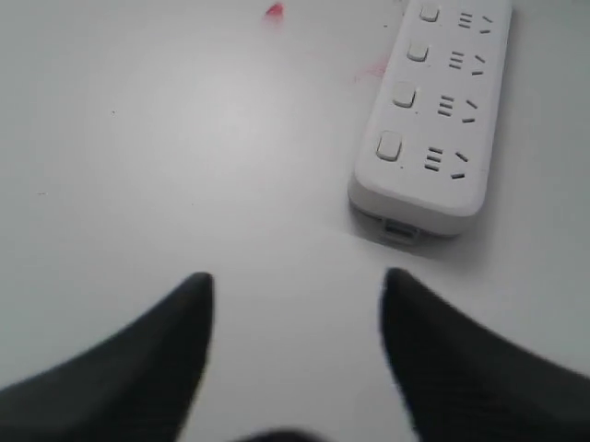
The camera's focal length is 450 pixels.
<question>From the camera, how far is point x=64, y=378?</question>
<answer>Looks like 6.9 cm.</answer>
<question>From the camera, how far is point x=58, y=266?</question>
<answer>Looks like 23.7 cm.</answer>
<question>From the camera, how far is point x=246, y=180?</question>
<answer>Looks like 27.0 cm.</answer>
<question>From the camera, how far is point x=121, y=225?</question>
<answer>Looks like 25.1 cm.</answer>
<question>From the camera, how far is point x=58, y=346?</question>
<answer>Looks like 21.7 cm.</answer>
